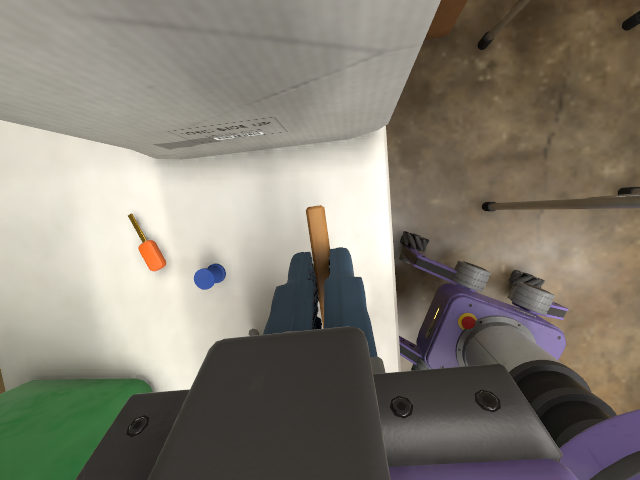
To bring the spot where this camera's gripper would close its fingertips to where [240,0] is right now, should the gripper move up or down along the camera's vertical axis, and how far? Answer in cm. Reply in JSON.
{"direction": "up", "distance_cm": 12.5}

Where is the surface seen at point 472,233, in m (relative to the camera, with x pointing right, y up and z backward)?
(0.590, 0.025, -1.084)

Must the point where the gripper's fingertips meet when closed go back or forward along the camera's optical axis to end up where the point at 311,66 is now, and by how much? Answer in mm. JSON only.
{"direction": "forward", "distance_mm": 32}

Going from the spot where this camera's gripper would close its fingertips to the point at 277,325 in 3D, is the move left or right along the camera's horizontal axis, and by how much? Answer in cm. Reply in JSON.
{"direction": "left", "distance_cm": 1.8}

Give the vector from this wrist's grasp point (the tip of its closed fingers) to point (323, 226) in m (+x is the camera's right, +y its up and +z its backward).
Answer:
(0.000, 0.025, 0.005)

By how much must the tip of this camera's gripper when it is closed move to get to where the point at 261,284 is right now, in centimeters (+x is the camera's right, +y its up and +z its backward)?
(-9.5, -5.3, -28.9)

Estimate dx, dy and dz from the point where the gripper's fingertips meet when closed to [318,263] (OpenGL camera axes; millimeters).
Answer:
(-3, 4, 2)

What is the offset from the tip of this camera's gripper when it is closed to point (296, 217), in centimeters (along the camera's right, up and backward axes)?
(-3.8, 5.2, -26.9)

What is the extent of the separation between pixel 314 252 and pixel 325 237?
1.0 cm

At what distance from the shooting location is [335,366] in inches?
1.82

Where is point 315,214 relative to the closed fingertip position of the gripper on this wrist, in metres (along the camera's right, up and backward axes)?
(-0.005, 0.031, 0.005)

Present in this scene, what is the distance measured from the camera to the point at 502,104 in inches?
40.09

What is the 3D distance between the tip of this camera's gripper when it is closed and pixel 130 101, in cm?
20.3

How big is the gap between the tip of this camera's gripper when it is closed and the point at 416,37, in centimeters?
15.0

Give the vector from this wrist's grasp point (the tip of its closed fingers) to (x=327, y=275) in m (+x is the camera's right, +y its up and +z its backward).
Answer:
(0.002, -0.002, 0.002)

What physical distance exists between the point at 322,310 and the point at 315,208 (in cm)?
5.7

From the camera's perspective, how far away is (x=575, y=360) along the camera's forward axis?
1095 mm

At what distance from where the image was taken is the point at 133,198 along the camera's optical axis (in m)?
0.454

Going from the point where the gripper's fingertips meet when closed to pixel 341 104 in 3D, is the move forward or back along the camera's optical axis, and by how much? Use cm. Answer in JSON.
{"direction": "forward", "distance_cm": 10.7}
